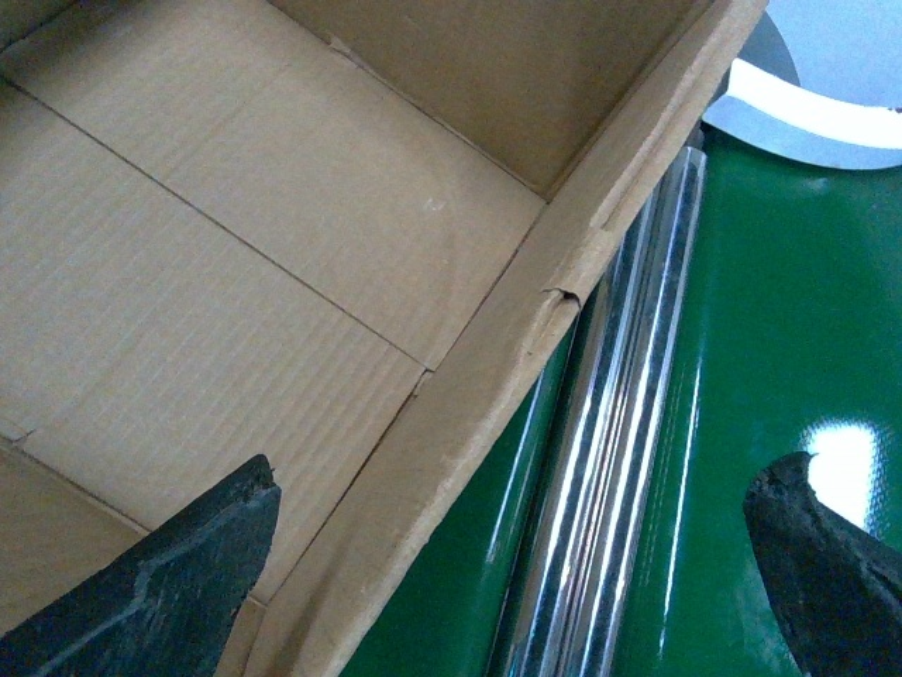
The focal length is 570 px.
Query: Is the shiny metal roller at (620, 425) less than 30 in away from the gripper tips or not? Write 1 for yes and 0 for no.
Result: 1
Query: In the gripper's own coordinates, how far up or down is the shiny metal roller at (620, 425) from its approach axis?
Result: down 6.2 in
